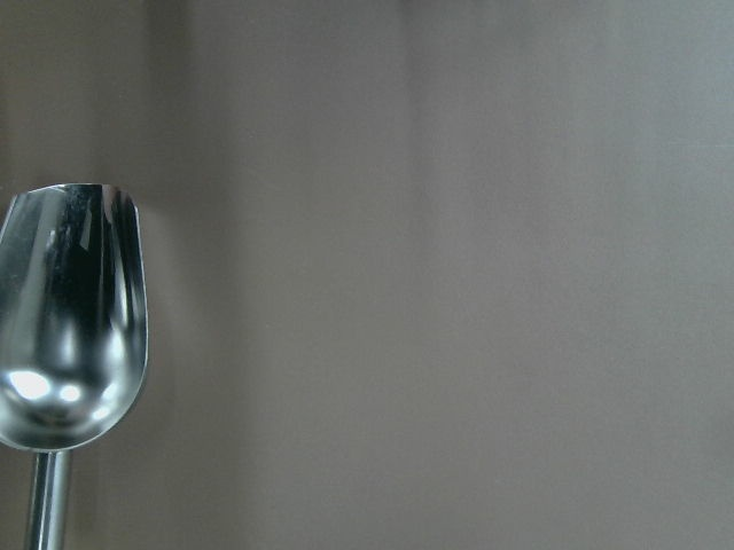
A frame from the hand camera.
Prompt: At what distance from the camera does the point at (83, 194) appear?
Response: Close to 30 centimeters.

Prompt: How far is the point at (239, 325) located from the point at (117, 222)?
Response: Roughly 9 centimeters in a straight line.

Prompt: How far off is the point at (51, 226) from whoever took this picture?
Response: Maybe 29 centimeters.

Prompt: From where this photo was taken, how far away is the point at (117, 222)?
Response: I'd estimate 30 centimeters.

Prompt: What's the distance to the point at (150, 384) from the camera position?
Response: 32 centimeters.

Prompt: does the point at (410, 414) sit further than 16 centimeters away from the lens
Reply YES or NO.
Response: YES

